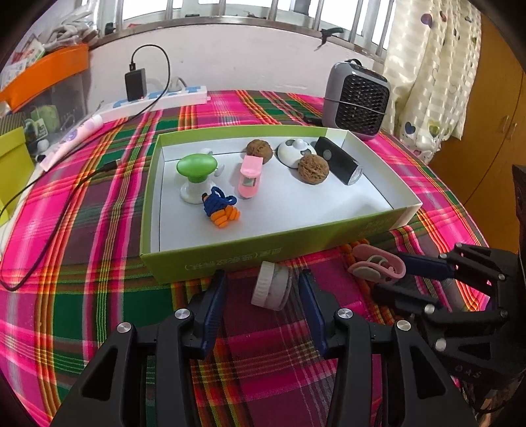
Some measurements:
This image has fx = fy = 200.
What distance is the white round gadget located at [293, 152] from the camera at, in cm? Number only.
20.8

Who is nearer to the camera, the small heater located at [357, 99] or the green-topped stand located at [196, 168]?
green-topped stand

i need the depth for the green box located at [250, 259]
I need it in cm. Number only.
12.3

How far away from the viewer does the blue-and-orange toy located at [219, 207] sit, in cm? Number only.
14.3

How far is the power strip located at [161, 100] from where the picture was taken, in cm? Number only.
30.2

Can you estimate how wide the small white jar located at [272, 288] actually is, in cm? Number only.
1.9

